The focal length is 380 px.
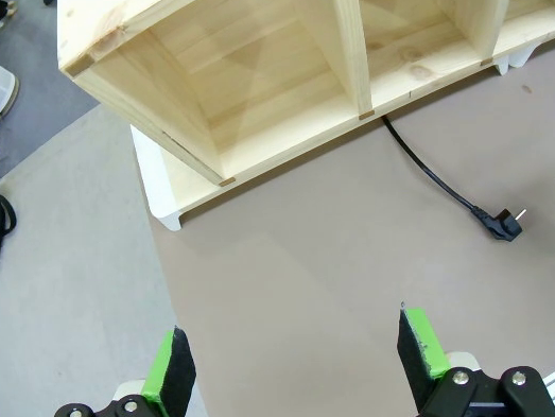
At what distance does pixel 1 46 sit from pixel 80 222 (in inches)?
78.48

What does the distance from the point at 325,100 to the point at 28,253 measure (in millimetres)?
1838

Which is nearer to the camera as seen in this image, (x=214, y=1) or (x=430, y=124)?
(x=214, y=1)

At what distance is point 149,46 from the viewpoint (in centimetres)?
39.0

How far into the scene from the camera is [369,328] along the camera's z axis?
1.467ft

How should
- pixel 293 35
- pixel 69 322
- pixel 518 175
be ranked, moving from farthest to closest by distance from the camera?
1. pixel 69 322
2. pixel 293 35
3. pixel 518 175

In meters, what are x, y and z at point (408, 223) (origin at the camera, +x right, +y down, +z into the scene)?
(0.165, 0.018, 0.466)

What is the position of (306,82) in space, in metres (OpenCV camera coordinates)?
(0.038, -0.163, 0.478)

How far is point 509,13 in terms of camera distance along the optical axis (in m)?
0.423

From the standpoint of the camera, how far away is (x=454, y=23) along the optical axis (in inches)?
17.34

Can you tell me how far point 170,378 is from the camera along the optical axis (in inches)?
4.14

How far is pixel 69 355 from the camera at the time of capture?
4.817ft

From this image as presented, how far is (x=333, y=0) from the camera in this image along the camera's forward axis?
27.0 cm

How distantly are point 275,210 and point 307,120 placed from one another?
0.424 feet

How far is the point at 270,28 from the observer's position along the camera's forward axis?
49.8 cm

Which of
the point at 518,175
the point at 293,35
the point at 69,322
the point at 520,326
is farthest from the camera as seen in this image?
the point at 69,322

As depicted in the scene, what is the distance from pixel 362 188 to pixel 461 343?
23.4cm

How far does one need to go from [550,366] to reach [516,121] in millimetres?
328

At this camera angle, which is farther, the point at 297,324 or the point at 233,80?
the point at 233,80

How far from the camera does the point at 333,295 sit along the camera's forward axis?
469mm

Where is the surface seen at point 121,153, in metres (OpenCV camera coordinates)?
(-0.708, -0.256, 1.645)

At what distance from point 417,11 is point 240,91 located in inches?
10.70
